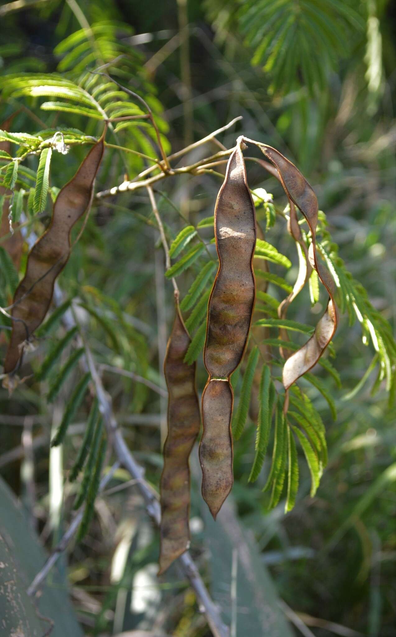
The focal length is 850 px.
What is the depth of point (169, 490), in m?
0.247
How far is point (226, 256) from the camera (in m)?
0.209
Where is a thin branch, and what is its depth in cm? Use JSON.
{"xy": [182, 152], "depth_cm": 24.1}
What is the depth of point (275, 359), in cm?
24.8
